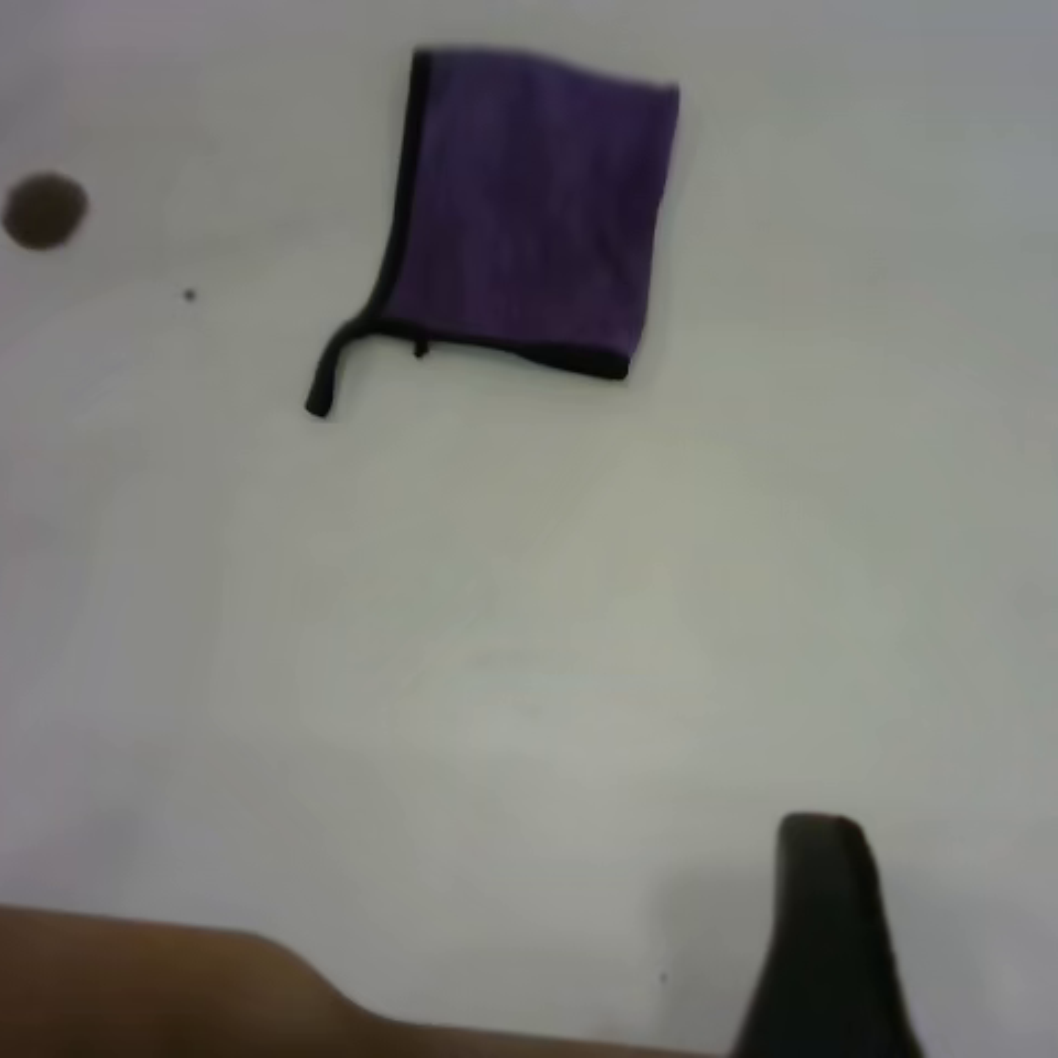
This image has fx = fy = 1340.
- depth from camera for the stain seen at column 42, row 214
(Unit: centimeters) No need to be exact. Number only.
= 56
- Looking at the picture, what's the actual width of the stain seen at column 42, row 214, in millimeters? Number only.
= 32
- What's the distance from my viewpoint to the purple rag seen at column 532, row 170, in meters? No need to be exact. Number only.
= 0.55
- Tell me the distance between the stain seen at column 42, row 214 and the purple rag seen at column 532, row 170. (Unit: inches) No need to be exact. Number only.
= 8
